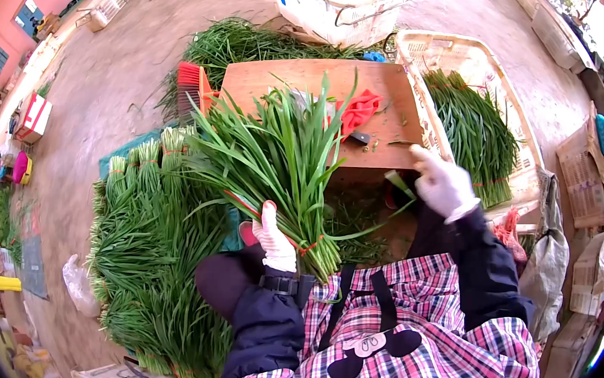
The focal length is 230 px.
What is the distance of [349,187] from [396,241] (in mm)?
271

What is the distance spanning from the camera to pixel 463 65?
0.735 meters

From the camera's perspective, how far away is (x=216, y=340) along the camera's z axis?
24.81 inches

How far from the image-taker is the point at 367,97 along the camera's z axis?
601mm

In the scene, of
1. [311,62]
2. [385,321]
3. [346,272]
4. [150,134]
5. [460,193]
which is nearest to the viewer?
[460,193]

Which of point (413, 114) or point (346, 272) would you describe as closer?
point (346, 272)

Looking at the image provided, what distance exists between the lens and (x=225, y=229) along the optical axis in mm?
856

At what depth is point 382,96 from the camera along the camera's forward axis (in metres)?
0.596

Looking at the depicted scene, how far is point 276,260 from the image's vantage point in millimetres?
397

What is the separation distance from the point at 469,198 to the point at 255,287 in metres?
0.391

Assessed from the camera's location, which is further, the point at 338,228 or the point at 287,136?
the point at 338,228

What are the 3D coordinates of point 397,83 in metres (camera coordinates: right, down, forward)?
(0.295, -0.315, 0.610)

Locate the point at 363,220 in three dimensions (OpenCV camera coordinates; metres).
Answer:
(0.227, 0.116, 0.830)

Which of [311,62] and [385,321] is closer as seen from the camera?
[385,321]

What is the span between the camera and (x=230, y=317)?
0.369 meters

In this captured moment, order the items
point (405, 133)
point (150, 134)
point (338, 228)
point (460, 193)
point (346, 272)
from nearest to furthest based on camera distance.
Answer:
point (460, 193) < point (346, 272) < point (405, 133) < point (338, 228) < point (150, 134)

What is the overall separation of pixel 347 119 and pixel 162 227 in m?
0.729

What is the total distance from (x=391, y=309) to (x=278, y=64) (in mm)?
730

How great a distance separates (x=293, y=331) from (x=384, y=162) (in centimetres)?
45.7

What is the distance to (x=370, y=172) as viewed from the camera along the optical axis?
846 millimetres

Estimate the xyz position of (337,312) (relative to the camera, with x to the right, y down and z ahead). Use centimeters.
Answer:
(7.4, 25.8, 43.3)

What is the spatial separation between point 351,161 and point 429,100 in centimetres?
28.4

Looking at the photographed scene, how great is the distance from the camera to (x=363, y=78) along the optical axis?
2.073 ft
